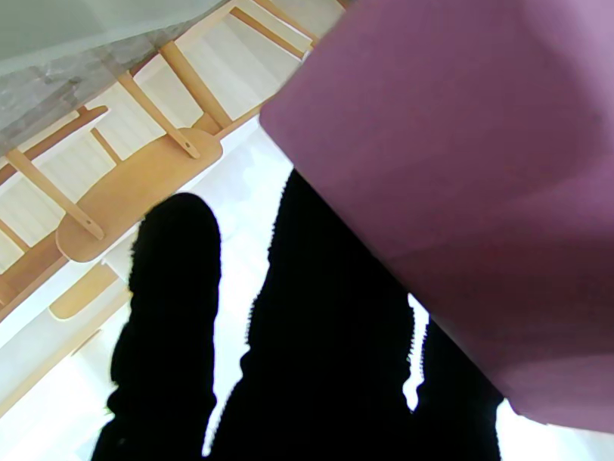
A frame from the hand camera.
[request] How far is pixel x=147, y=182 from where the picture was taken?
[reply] 42.3 centimeters.
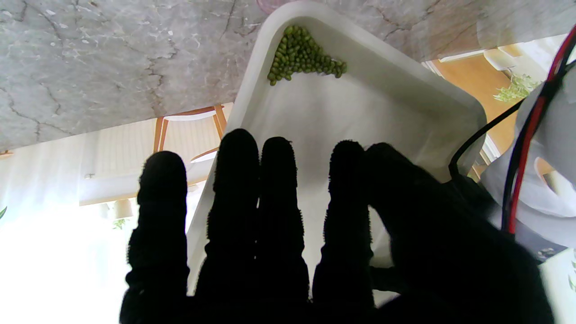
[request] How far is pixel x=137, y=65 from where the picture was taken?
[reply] 39.1 centimeters.
